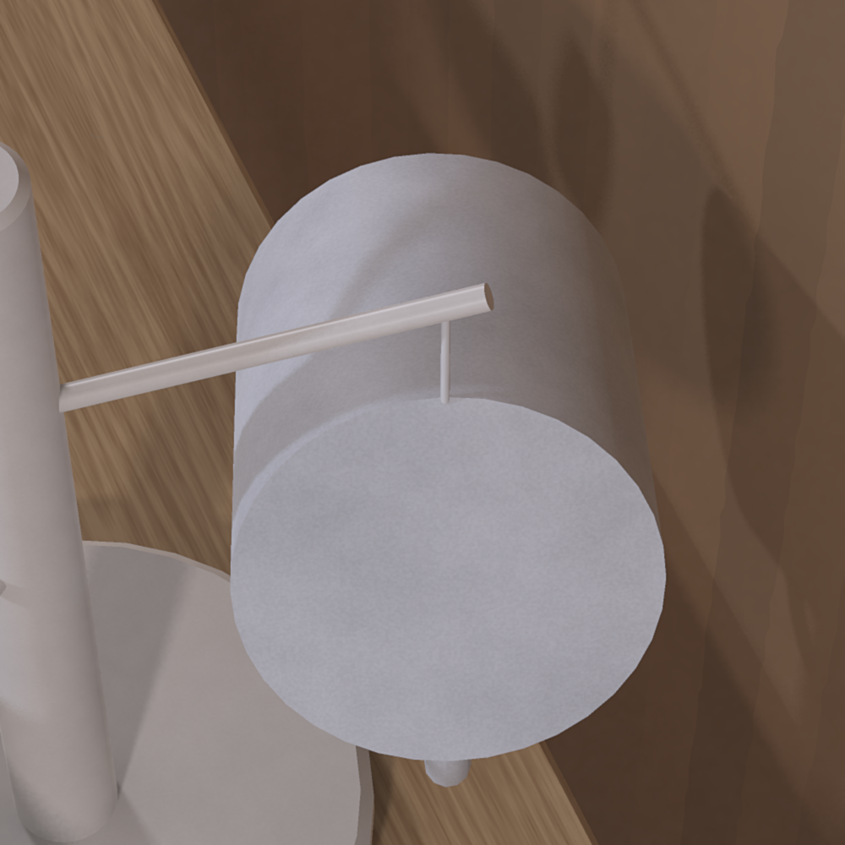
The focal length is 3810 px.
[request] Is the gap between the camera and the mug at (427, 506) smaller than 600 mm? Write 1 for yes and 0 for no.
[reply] 0
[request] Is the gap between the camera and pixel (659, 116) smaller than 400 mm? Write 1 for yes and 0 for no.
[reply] 0
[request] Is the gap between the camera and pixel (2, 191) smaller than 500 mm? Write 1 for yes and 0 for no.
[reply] 0
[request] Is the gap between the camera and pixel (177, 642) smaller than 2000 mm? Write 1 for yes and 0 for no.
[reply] 1
